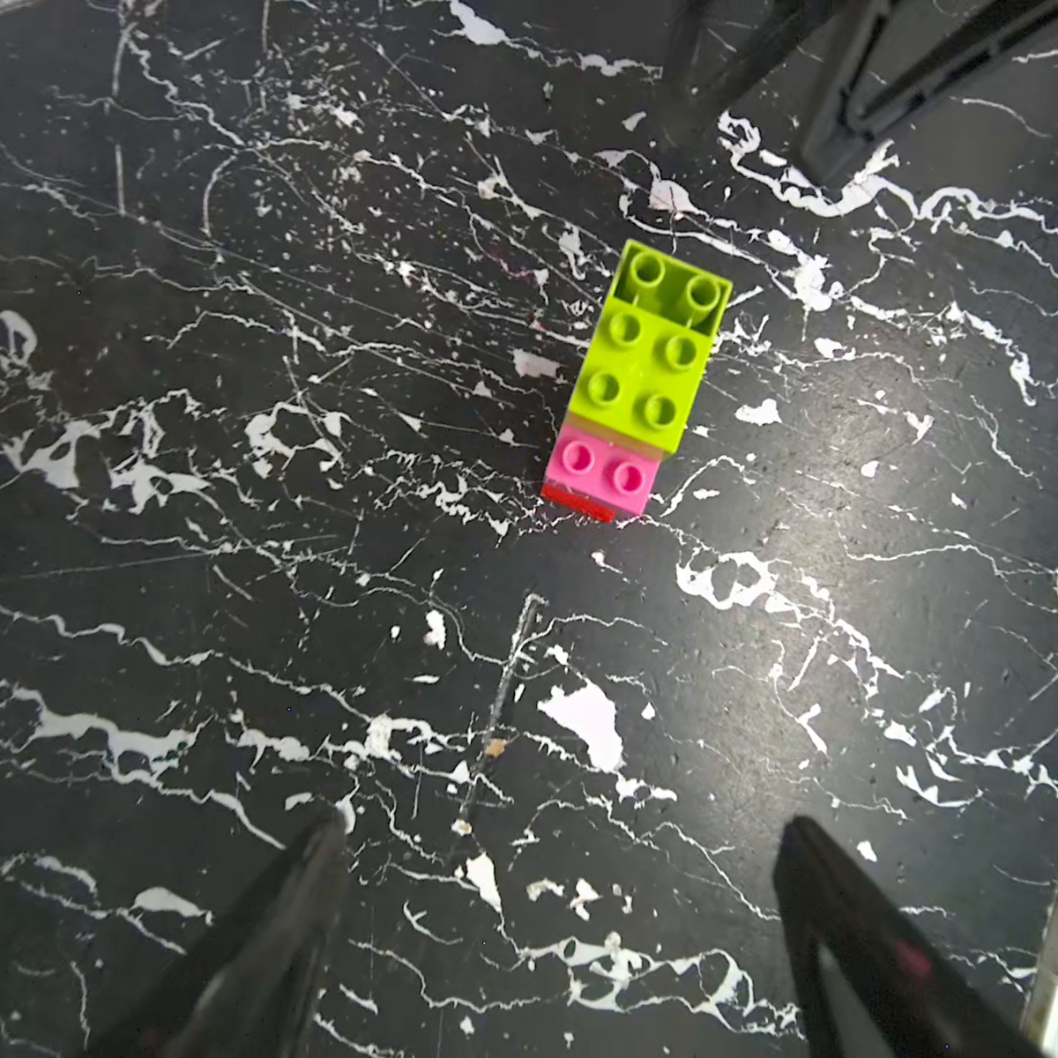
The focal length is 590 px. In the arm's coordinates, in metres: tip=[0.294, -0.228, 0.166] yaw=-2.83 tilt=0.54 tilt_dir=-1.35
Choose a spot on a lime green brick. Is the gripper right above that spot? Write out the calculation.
Lime green brick: at (664, 306)
Where the gripper would land: (547, 673)
Gap right in the picture ≈ 0.031 m
Gap up in the picture ≈ 0.111 m
Picture right, in the arm's axes = (cos(yaw), sin(yaw)) = (cos(-2.83), sin(-2.83)) = (-0.952, -0.307)
Picture up, in the arm's axes = (-sin(yaw), cos(yaw)) = (0.307, -0.952)
Move = gap right · picture right + gap up · picture up = 0.031 · (-0.952, -0.307) + 0.111 · (0.307, -0.952) = (0.005, -0.115) m
Goal = tip + move = (0.294, -0.228) + (0.005, -0.115) = (0.299, -0.343) m
Length of the move = √(0.005² + (-0.115)²) = 0.115 m
Lined up (within 0.02 m)? 0.115 ≥ 0.02, so no
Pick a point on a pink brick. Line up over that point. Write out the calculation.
Pink brick: at (599, 468)
Where the gripper would land: (547, 673)
Gap right in the picture ≈ 0.014 m
Gap up in the picture ≈ 0.070 m
Picture right, in the arm's axes = (cos(yaw), sin(yaw)) = (cos(-2.83), sin(-2.83)) = (-0.952, -0.307)
Picture up, in the arm's axes = (-sin(yaw), cos(yaw)) = (0.307, -0.952)
Move = gap right · picture right + gap up · picture up = 0.014 · (-0.952, -0.307) + 0.070 · (0.307, -0.952) = (0.008, -0.071) m
Goal = tip + move = (0.294, -0.228) + (0.008, -0.071) = (0.302, -0.299) m
Length of the move = √(0.008² + (-0.071)²) = 0.071 m
Lined up to begin with (within 0.02 m)? 0.071 ≥ 0.02, so no
